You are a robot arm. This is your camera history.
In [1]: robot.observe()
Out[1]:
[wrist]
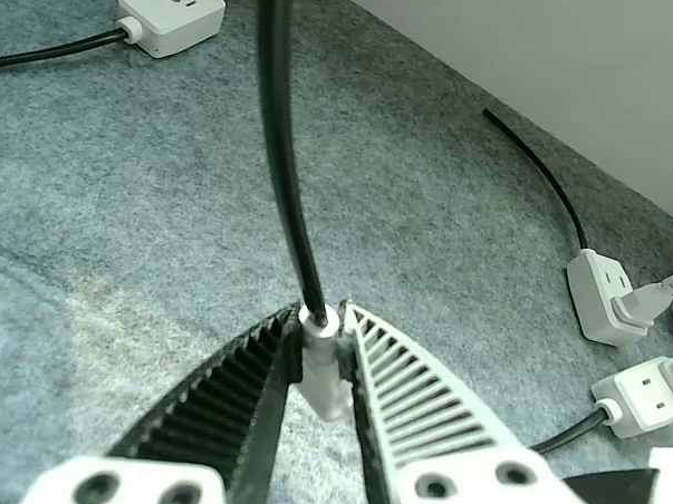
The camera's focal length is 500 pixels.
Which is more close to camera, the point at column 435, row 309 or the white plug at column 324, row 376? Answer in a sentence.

Between the point at column 435, row 309 and the white plug at column 324, row 376, the lens is nearest to the white plug at column 324, row 376.

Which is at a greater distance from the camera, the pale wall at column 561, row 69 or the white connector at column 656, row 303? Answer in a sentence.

As for the pale wall at column 561, row 69 and the white connector at column 656, row 303, the farther away is the pale wall.

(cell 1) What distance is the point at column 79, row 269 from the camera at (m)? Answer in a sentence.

Seen from the camera, the point at column 79, row 269 lies at a depth of 0.178 meters.

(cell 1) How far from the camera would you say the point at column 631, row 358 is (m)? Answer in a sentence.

The depth of the point at column 631, row 358 is 0.281 meters.

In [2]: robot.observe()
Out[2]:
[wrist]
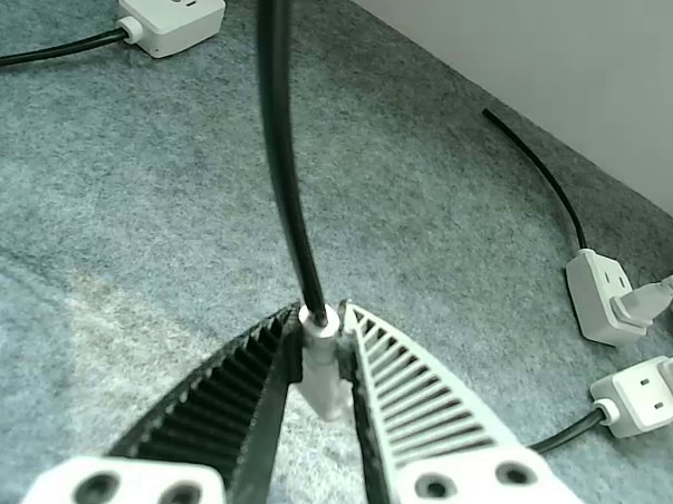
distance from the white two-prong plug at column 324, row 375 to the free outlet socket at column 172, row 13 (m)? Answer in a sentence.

In the real scene, the white two-prong plug at column 324, row 375 and the free outlet socket at column 172, row 13 are separated by 0.200 meters, point to point.

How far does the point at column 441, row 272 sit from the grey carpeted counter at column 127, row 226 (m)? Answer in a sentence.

The vector from the grey carpeted counter at column 127, row 226 to the point at column 441, row 272 has a length of 0.147 meters.

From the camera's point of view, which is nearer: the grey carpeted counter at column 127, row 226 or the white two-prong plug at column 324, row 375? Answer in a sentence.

Comparing how far the grey carpeted counter at column 127, row 226 and the white two-prong plug at column 324, row 375 are from the camera, the nearer is the white two-prong plug.

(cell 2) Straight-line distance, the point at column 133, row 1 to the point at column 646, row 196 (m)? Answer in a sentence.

A straight line from the point at column 133, row 1 to the point at column 646, row 196 would be 0.376 meters long.

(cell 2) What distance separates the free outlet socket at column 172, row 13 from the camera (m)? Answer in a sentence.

The z-distance from the camera to the free outlet socket at column 172, row 13 is 0.244 meters.

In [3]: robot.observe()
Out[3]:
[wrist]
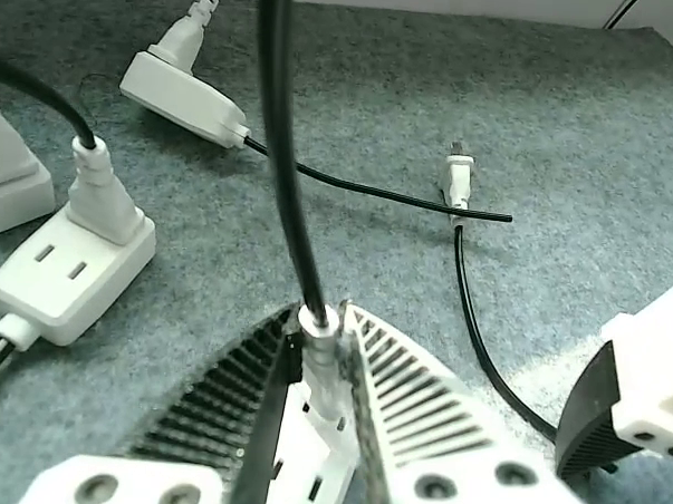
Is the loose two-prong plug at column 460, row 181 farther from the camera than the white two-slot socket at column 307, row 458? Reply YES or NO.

YES

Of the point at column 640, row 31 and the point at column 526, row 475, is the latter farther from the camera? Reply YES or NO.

NO

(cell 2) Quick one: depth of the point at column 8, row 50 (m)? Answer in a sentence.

The camera sees the point at column 8, row 50 at a depth of 0.216 meters.

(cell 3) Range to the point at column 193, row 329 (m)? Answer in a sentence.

The point at column 193, row 329 appears at a camera distance of 0.180 meters.

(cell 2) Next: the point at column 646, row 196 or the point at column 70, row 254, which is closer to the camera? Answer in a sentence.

Between the point at column 646, row 196 and the point at column 70, row 254, the lens is nearest to the point at column 70, row 254.

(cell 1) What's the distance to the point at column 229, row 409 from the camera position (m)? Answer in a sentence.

The point at column 229, row 409 appears at a camera distance of 0.094 meters.

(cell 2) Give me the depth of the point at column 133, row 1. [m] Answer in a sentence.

The z-distance from the camera to the point at column 133, row 1 is 0.236 meters.

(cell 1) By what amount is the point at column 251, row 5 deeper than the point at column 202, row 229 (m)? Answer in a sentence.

The point at column 251, row 5 is farther from the camera than the point at column 202, row 229 by 0.099 meters.

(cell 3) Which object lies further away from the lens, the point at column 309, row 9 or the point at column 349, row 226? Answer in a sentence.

Out of the point at column 309, row 9 and the point at column 349, row 226, the one further from the camera is the point at column 309, row 9.

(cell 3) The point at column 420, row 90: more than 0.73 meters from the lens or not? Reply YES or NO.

NO

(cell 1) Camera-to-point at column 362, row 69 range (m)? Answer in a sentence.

The z-distance from the camera to the point at column 362, row 69 is 0.319 meters.

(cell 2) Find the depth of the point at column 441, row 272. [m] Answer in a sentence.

Judging by eye, the point at column 441, row 272 is 0.254 meters from the camera.

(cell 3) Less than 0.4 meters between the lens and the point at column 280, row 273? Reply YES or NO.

YES

